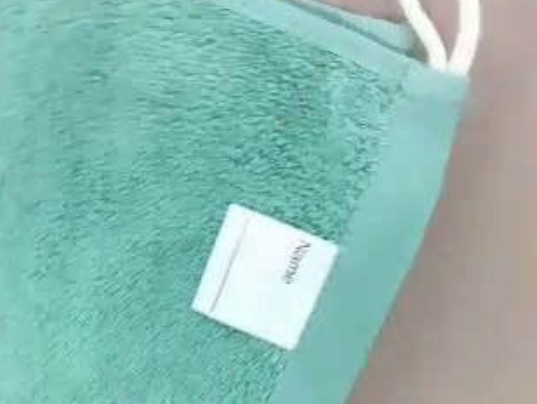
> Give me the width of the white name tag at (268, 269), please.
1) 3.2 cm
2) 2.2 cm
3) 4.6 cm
1
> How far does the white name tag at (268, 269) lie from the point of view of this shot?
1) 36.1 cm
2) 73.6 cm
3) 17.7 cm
3
